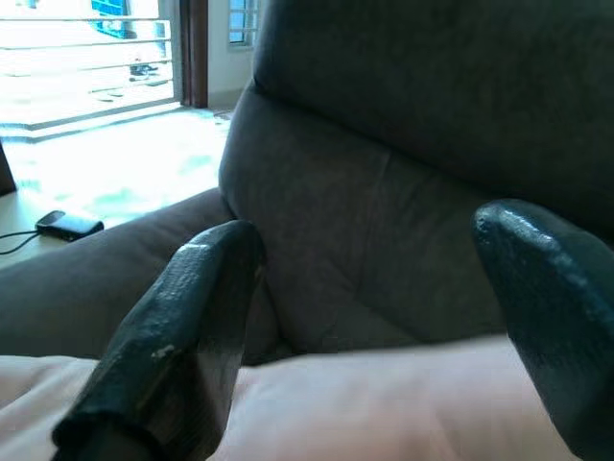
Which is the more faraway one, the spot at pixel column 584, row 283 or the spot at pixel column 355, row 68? the spot at pixel column 355, row 68
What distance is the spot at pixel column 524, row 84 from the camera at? 39.1 cm
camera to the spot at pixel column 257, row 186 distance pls 56.2 cm
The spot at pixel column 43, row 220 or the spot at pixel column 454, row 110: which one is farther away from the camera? the spot at pixel column 43, row 220
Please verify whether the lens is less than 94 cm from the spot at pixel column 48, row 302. yes
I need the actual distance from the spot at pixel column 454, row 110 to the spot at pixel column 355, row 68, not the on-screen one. 13.1 cm
